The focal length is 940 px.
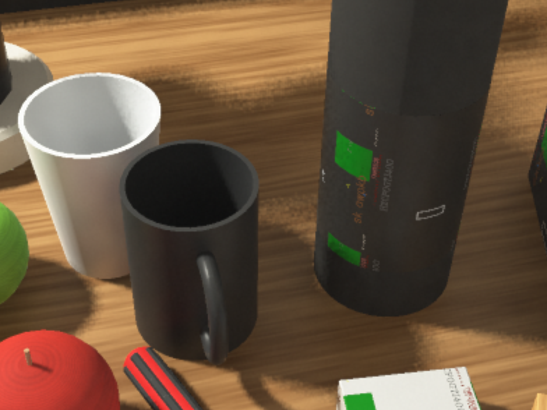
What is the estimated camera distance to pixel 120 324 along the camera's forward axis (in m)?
0.571

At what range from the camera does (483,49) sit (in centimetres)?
46.1

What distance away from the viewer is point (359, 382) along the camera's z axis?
19.97 inches

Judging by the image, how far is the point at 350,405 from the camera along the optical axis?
496 millimetres

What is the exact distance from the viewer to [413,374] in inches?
20.16

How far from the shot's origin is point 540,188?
643 mm

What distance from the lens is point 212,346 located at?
1.609ft

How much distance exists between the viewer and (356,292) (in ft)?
1.875

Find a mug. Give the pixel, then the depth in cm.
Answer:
[193,254], 49.2 cm
